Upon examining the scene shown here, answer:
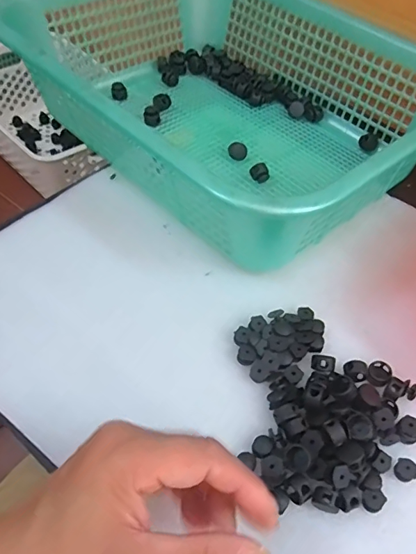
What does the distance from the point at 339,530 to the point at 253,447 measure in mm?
71

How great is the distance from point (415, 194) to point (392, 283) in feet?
0.487

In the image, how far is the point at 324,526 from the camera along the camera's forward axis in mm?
272

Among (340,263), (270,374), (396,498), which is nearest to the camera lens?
(396,498)

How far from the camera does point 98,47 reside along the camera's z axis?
21.66 inches

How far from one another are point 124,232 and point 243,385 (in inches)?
6.95

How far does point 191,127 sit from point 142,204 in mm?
126

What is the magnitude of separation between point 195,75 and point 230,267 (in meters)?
0.307

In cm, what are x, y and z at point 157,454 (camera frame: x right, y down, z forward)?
(-2.1, 7.7, 20.1)

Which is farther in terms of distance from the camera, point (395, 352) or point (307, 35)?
point (307, 35)

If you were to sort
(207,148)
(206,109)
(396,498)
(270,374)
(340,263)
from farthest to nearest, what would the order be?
(206,109) → (207,148) → (340,263) → (270,374) → (396,498)

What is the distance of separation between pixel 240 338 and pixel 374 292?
0.124 m

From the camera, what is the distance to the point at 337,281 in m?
0.386

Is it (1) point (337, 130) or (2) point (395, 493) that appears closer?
(2) point (395, 493)

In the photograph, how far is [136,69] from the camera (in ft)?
1.917

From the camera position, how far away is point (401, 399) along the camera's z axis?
1.049 feet

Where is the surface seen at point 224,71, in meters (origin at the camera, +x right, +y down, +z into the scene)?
(0.021, -0.239, 0.569)

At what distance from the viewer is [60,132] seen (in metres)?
0.863

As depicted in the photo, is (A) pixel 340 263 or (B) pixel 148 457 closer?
(B) pixel 148 457

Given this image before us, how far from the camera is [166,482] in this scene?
200 millimetres

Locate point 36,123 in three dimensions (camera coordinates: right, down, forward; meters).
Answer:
(-0.301, -0.270, 0.885)

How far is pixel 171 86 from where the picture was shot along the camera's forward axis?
56.6 centimetres

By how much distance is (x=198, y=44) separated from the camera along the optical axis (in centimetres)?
61.7
